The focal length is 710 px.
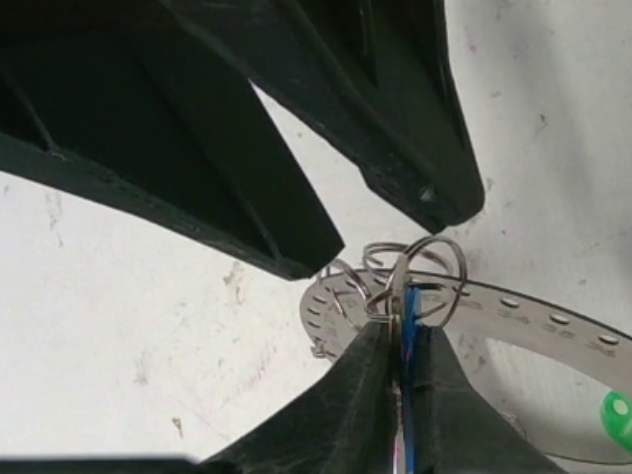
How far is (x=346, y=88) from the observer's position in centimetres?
10.8

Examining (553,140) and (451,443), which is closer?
(451,443)

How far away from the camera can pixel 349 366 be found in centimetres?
11.4

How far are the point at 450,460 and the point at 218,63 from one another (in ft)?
0.34

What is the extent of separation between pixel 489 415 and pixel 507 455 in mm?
15

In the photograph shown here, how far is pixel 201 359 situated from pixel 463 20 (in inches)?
8.61

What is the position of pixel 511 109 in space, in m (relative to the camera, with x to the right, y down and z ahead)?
(0.071, -0.047, 0.255)

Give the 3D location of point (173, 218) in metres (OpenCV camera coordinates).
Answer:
(-0.026, -0.003, 0.139)

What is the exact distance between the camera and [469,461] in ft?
0.25

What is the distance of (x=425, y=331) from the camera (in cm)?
13.2

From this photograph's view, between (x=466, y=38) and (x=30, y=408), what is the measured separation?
388mm

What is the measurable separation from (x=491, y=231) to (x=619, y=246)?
50 mm

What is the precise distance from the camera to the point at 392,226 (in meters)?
0.29

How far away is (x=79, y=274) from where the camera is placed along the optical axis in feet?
1.48

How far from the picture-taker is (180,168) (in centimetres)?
14.0

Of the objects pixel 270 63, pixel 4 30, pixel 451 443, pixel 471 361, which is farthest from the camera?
pixel 471 361

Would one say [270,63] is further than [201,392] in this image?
No

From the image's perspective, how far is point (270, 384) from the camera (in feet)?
1.15

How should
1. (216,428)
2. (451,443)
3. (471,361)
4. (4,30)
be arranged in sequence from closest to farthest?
(451,443)
(4,30)
(471,361)
(216,428)

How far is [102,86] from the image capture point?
13.3 centimetres

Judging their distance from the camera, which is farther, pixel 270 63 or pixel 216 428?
pixel 216 428

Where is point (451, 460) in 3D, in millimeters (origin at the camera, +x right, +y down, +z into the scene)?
(15, 24, 76)
